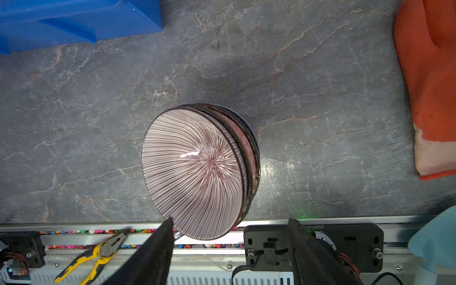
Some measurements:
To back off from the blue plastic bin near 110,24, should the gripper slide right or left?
Right
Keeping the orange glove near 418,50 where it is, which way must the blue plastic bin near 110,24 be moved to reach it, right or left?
Right
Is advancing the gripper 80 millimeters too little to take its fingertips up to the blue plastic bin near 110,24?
Yes
